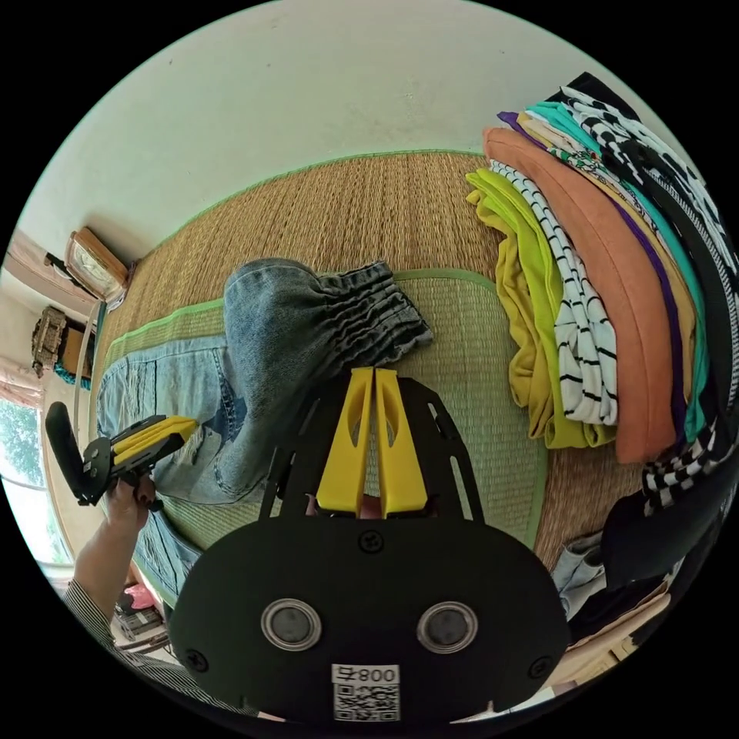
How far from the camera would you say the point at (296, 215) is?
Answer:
271 millimeters
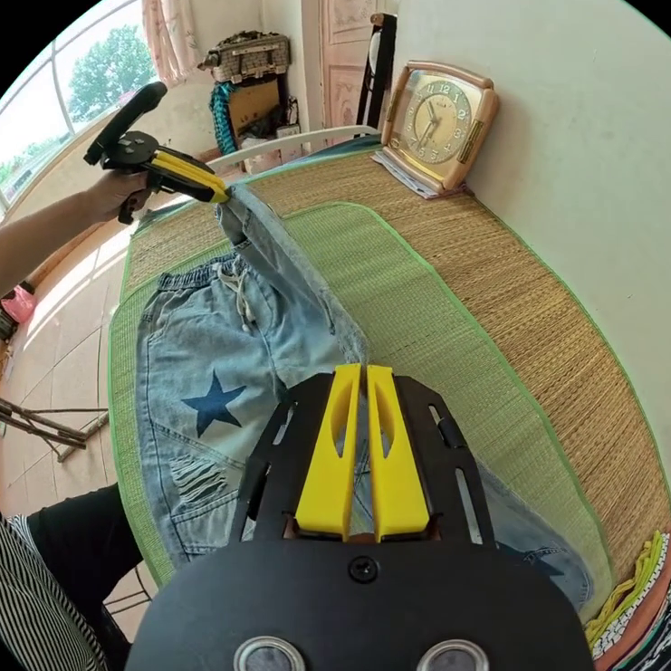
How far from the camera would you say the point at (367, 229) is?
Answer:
579 millimeters
